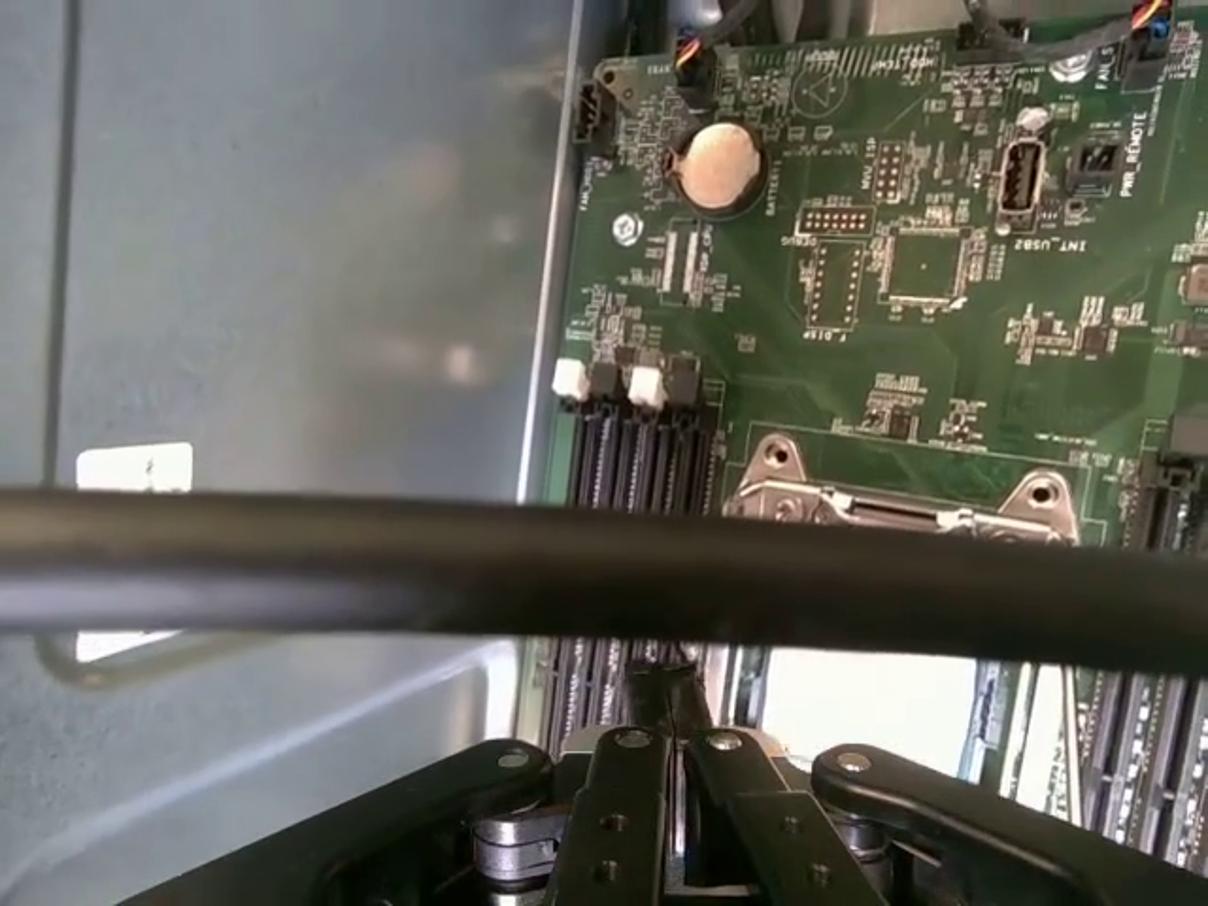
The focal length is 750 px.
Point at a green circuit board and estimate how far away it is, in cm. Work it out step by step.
Position in the image: (946, 350)
Edges: (884, 38), (884, 489)
Size in the image = 489 - 38 = 451 px
Real size: about 10.0 cm
Distance = focal length * real size / size in the image = 750 * 10.0 / 451 = 16.6 cm
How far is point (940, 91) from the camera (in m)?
0.16
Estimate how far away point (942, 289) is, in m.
0.16
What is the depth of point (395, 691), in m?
0.17
